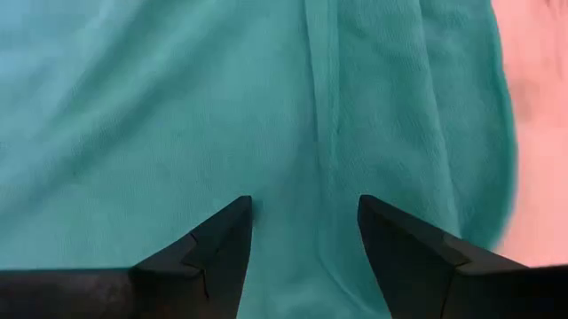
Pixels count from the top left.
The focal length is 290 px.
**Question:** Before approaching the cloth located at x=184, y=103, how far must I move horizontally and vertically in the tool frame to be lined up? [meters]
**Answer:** 0.053 to the left, 0.036 up

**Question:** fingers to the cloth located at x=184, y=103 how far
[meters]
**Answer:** 0.070

